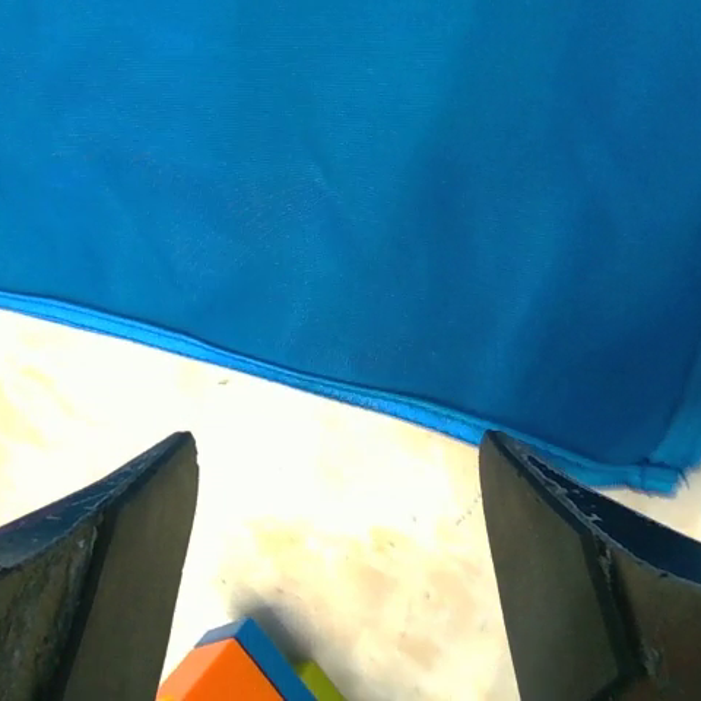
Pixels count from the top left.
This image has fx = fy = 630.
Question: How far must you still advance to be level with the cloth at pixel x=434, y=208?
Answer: 3.6 centimetres

